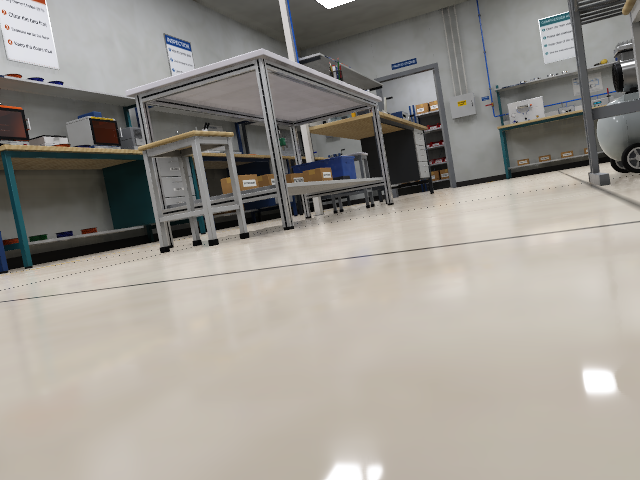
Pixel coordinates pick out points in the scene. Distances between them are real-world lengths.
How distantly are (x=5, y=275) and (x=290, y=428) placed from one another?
322.8cm

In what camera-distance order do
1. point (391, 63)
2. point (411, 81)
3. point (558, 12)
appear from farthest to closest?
point (411, 81) > point (391, 63) > point (558, 12)

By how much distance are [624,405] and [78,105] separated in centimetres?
565.9

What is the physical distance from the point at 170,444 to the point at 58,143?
4701mm

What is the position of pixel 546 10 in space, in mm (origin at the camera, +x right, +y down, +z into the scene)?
(3557, -3604, 8620)

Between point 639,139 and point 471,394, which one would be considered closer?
point 471,394

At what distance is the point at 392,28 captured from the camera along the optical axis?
9565 mm

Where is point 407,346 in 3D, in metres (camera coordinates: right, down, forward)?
(0.049, 0.059, 0.306)

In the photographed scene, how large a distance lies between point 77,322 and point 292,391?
456mm

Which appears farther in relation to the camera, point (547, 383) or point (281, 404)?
point (281, 404)

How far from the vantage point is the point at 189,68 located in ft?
22.538

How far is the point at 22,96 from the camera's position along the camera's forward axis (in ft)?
15.120

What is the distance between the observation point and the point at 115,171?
16.988 feet

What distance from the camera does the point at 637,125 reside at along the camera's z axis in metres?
2.176

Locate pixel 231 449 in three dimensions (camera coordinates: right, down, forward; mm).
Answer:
(-34, 80, 209)

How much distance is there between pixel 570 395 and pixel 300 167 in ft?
12.374

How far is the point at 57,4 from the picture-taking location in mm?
5083

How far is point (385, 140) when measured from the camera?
6.389 meters

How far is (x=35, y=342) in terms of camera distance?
0.541 m

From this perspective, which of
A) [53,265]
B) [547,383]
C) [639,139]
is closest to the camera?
[547,383]

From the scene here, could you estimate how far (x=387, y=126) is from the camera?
5.755m

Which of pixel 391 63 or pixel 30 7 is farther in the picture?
pixel 391 63

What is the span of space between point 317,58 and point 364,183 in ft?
4.861
